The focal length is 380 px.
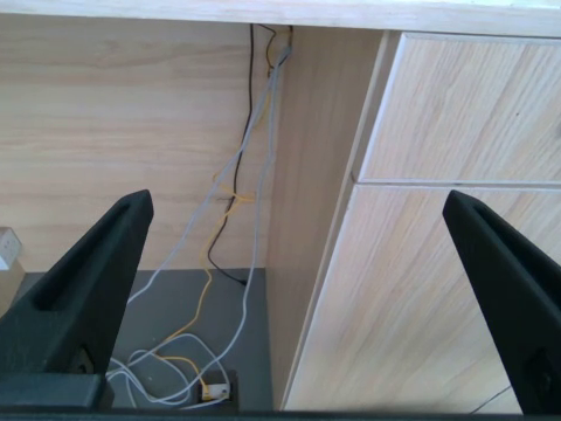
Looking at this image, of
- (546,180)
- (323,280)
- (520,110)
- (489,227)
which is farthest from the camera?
(323,280)

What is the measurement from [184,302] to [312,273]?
673 millimetres

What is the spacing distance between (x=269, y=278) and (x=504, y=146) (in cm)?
73.3

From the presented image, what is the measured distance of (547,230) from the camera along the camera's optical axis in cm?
43.6

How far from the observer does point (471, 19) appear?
0.25 meters

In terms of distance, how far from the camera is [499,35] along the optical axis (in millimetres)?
257

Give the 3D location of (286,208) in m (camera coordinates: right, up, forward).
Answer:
(0.012, 0.000, 0.690)

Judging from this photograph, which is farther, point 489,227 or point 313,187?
point 313,187

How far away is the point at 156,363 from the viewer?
3.117 feet

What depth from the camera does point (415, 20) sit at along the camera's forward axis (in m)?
0.24

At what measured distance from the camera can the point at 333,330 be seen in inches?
20.73

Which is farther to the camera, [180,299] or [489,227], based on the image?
[180,299]

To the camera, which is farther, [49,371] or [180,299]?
[180,299]

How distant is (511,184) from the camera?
37.2 cm

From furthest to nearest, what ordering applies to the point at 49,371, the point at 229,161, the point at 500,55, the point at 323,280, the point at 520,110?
the point at 229,161 > the point at 323,280 > the point at 520,110 > the point at 500,55 > the point at 49,371

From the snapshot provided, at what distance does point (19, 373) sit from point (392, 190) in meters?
0.33

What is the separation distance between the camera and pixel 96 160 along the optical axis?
829 millimetres

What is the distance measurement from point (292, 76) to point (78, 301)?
587 millimetres

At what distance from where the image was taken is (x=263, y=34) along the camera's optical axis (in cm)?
65.9

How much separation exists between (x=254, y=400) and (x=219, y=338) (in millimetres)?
178

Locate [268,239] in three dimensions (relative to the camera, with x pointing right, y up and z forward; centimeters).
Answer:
(-3.2, -8.1, 102.4)

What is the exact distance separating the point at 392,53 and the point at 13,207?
0.98 meters

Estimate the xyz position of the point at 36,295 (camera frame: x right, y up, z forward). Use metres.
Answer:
(-0.053, -0.019, 0.081)
